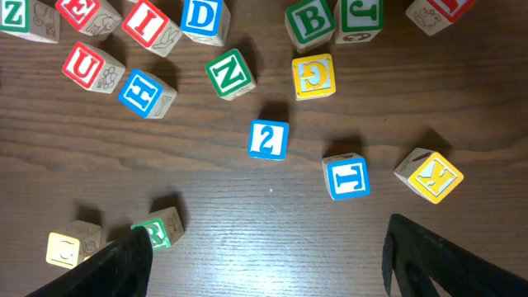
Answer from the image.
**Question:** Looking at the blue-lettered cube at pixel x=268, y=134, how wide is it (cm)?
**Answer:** 2.9

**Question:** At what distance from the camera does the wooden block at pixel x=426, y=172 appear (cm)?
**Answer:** 20.2

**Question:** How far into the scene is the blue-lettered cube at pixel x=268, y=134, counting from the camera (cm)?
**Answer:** 21.1

